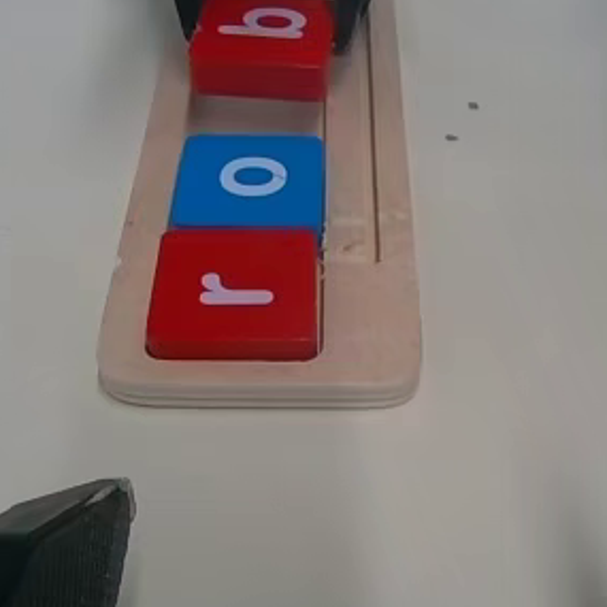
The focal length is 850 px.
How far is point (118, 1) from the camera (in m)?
0.271
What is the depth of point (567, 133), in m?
0.239
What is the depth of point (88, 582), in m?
0.089
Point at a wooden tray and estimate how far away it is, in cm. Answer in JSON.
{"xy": [367, 361], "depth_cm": 17.8}
